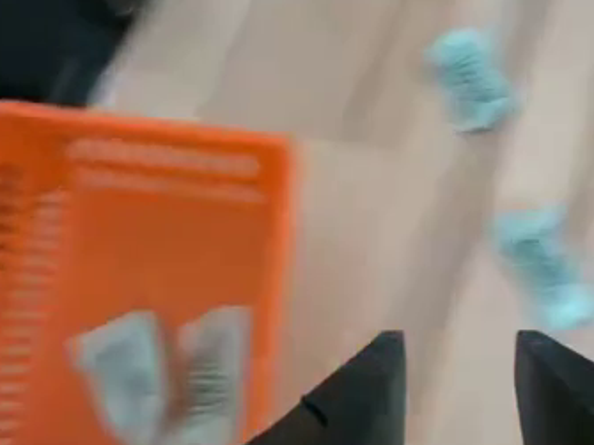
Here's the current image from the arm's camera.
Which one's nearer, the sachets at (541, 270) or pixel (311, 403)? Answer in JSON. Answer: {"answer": "pixel (311, 403)"}
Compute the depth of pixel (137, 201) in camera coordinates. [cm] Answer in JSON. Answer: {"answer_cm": 25.7}
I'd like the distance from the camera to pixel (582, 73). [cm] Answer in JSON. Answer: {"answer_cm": 26.6}
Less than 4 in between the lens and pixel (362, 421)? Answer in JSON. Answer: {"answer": true}
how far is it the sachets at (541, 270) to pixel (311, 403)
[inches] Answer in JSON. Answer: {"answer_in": 7.7}
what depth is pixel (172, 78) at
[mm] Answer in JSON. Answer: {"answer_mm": 277}
